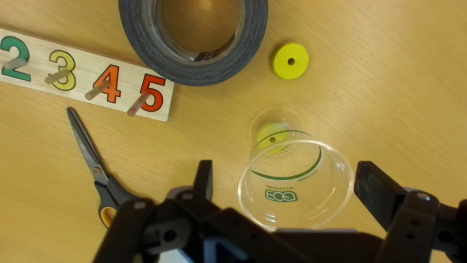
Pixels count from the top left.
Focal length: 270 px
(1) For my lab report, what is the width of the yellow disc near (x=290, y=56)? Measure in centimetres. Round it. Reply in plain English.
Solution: In reality, the yellow disc near (x=290, y=56) is 4 centimetres wide.
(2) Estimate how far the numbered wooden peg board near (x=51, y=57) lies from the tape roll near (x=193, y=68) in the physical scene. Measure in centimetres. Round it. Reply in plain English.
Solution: A straight line from the tape roll near (x=193, y=68) to the numbered wooden peg board near (x=51, y=57) would be 15 centimetres long.
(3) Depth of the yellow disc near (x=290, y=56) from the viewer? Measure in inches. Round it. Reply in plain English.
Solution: The yellow disc near (x=290, y=56) sits 11 inches from the camera.
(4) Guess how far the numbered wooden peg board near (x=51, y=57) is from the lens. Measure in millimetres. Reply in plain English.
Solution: The numbered wooden peg board near (x=51, y=57) appears at a camera distance of 268 millimetres.
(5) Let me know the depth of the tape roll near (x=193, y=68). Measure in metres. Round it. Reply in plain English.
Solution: The distance between the lens and the tape roll near (x=193, y=68) is 0.23 metres.
